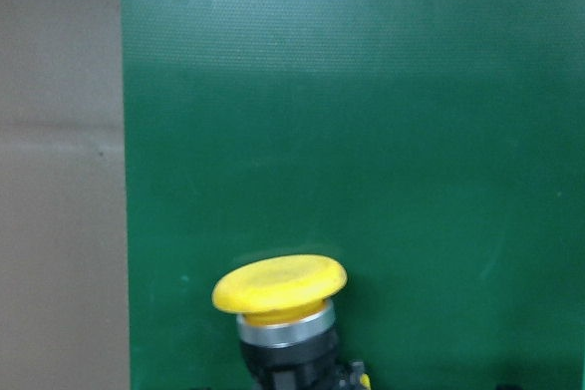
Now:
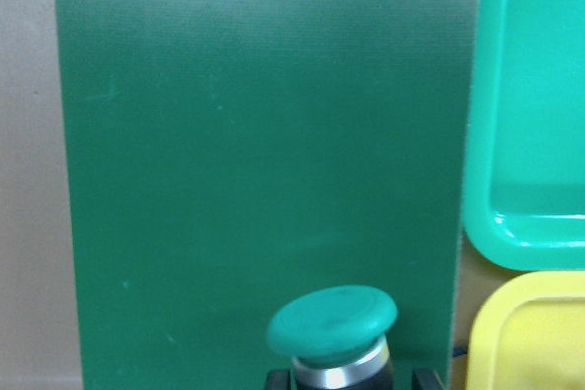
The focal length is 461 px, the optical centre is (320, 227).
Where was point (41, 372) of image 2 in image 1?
out of view
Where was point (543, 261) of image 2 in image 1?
out of view
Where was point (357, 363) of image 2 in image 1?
moved
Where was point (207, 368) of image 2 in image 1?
out of view
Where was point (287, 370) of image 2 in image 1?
moved
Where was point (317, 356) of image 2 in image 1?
moved
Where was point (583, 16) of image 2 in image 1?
out of view
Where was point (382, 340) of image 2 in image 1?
moved
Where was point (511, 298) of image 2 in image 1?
out of view
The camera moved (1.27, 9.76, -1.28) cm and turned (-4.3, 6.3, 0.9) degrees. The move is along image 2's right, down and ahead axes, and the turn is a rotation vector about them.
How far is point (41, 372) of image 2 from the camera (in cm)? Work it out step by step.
In image 1: out of view, so can't triangulate
Depth by eye ≈ 25.5 cm
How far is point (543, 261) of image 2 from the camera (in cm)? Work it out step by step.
In image 1: out of view, so can't triangulate
Depth by eye ≈ 23.2 cm
